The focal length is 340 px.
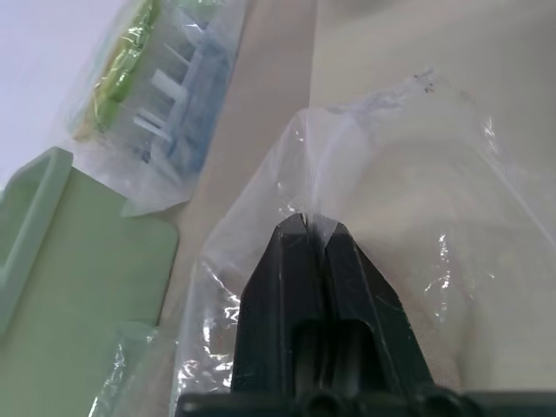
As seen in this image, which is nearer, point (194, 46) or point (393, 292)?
point (393, 292)

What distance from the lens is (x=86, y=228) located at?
0.881 ft

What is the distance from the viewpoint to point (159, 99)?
0.348 meters

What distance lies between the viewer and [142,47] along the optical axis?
0.345 meters

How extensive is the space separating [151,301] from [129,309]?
0.068ft

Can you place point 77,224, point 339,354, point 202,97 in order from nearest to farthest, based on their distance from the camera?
point 339,354
point 77,224
point 202,97

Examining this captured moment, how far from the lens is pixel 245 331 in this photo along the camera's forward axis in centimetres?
6.3

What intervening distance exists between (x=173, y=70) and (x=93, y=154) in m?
0.120

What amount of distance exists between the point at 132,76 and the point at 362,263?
13.42 inches

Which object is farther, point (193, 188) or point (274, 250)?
point (193, 188)

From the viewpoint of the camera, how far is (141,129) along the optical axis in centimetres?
33.3

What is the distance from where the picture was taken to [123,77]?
13.07 inches

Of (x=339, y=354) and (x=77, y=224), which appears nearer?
(x=339, y=354)

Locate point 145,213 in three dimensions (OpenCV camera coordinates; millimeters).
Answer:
(-116, 3, 303)

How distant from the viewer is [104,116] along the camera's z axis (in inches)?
12.66

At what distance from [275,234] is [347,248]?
1.8 centimetres

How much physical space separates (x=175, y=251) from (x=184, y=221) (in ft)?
0.106

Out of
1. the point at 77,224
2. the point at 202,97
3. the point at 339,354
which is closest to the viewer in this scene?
the point at 339,354

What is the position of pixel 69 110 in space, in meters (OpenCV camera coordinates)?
(-0.223, -0.106, 0.366)

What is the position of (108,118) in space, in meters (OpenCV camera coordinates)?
(-0.158, -0.086, 0.322)

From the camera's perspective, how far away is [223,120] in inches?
14.77

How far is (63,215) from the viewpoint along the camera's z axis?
258mm

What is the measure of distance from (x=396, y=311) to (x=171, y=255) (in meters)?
0.281
